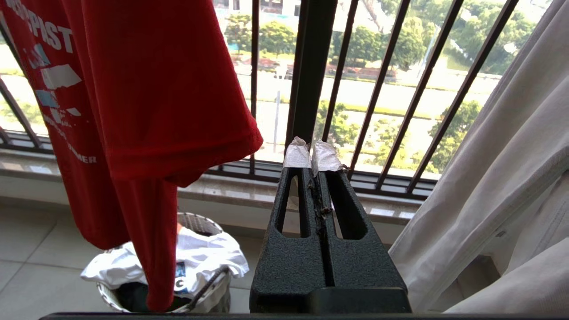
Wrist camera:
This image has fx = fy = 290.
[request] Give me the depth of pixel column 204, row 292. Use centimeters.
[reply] Approximately 75.6 cm.
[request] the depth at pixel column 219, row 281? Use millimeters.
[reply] Approximately 789 mm.
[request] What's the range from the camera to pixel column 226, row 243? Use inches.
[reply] Maybe 34.1 in.
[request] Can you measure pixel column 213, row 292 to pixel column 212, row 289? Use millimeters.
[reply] About 11 mm.
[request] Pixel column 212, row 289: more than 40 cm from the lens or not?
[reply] Yes.
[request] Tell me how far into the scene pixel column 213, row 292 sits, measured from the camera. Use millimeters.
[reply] 777 mm.
